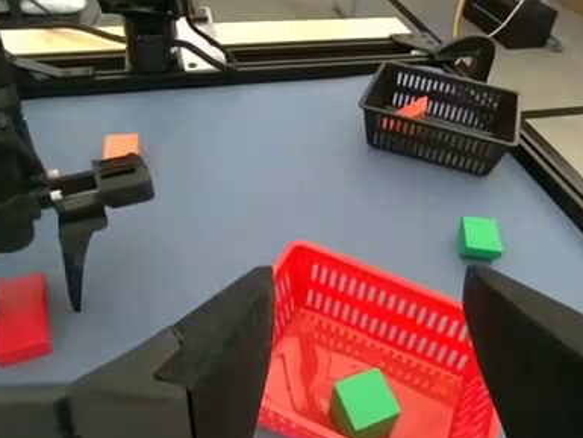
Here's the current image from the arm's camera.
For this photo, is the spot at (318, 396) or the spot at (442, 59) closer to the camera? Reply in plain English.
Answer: Of the spot at (318, 396) and the spot at (442, 59), nearest the camera position is the spot at (318, 396).
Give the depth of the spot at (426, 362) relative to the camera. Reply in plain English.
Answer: The range from the camera to the spot at (426, 362) is 0.33 metres.
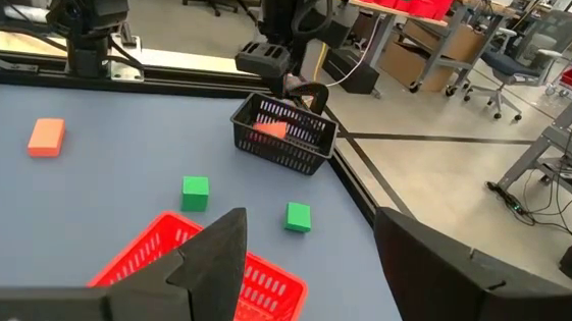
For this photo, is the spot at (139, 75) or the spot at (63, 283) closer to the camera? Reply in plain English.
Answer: Of the spot at (139, 75) and the spot at (63, 283), nearest the camera position is the spot at (63, 283).
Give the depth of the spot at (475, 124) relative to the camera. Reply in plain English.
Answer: The range from the camera to the spot at (475, 124) is 3.19 metres.
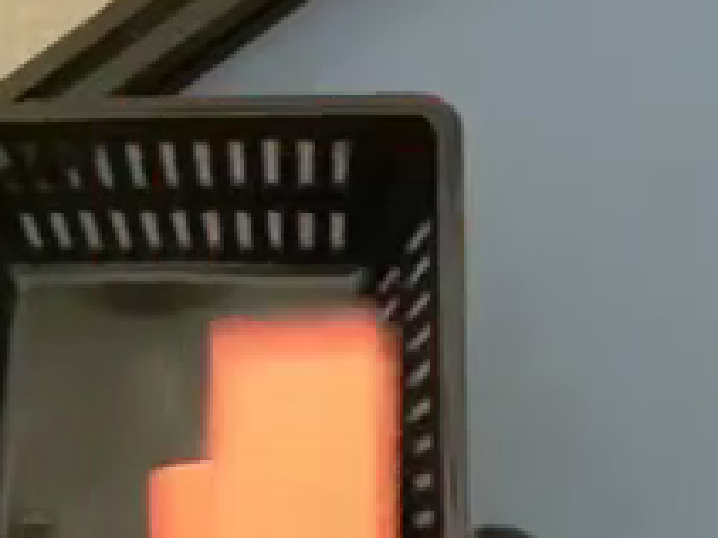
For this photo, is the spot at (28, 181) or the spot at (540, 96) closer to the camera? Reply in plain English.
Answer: Of the spot at (28, 181) and the spot at (540, 96), nearest the camera position is the spot at (28, 181).
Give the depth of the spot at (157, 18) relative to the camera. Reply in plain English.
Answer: The range from the camera to the spot at (157, 18) is 0.25 metres.
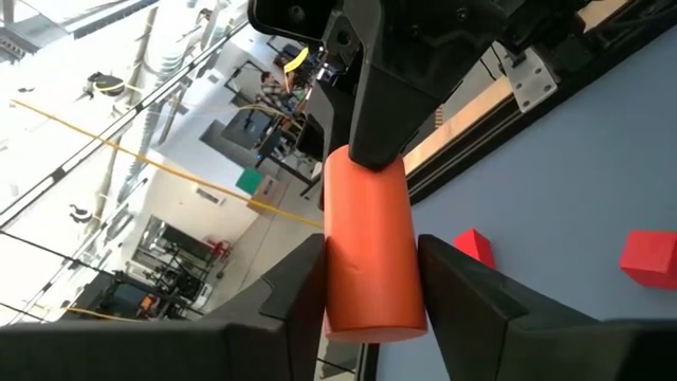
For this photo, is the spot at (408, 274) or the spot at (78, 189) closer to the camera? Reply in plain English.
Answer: Of the spot at (408, 274) and the spot at (78, 189), nearest the camera position is the spot at (408, 274).
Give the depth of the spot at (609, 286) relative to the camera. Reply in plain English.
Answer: The range from the camera to the spot at (609, 286) is 0.27 metres.
